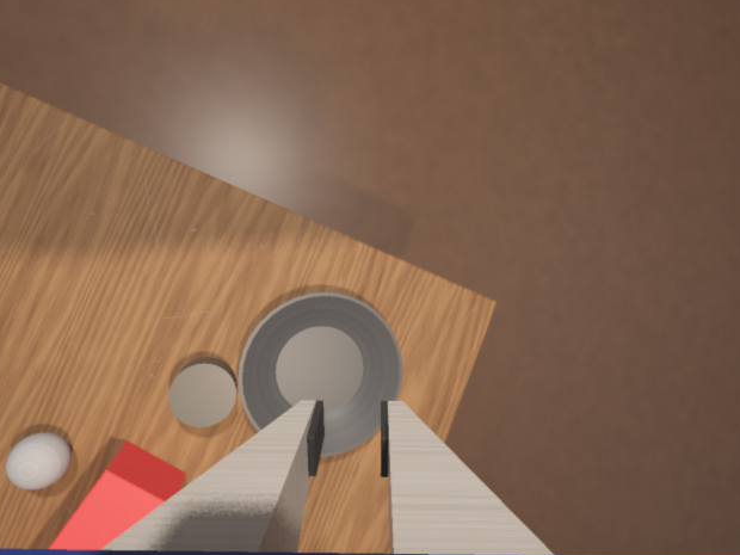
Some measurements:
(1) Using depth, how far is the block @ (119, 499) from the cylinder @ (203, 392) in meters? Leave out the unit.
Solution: 0.09
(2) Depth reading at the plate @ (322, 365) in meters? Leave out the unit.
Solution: 0.42
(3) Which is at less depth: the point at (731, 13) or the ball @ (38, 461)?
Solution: ball @ (38, 461)
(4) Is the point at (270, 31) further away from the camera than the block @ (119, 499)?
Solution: yep
